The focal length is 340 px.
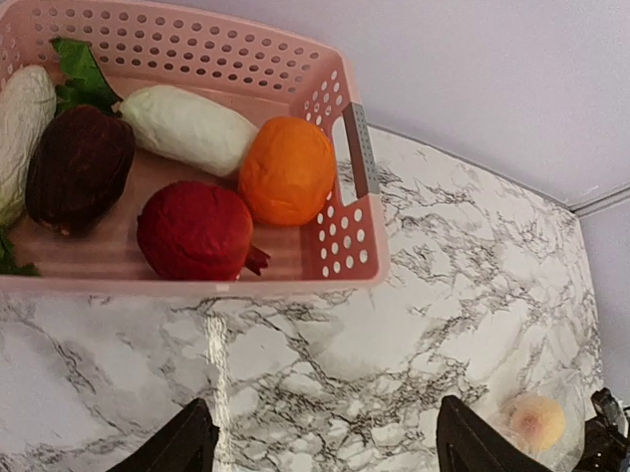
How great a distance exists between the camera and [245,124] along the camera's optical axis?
22.8 centimetres

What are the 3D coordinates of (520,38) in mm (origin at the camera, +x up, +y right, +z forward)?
(206, 211, 261)

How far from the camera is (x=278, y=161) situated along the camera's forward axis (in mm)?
210

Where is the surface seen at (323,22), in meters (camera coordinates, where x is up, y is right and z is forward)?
(0.189, 0.007, 0.257)

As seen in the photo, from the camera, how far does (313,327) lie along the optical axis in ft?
0.88

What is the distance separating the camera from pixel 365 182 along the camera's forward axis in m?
0.23

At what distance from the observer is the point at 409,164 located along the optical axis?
389mm

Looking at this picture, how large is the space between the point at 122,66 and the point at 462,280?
0.42 m

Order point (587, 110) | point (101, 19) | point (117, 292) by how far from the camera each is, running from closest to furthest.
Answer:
point (117, 292) < point (101, 19) < point (587, 110)

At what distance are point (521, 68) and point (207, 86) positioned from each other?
1.110ft

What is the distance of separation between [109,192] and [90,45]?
14.5cm

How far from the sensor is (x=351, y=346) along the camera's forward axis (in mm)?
278

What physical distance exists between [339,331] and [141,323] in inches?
6.27

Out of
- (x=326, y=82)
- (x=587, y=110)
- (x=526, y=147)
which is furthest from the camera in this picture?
(x=526, y=147)

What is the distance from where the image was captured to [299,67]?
0.908 ft

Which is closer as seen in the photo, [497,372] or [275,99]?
[275,99]

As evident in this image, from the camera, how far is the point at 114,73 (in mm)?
237

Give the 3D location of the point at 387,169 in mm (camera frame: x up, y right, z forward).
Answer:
(75, 81, 367)

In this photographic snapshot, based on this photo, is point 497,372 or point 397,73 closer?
point 397,73

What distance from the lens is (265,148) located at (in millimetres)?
212

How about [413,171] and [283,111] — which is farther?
[413,171]

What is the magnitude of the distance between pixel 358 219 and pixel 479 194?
0.31 metres

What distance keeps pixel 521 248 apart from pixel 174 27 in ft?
1.79
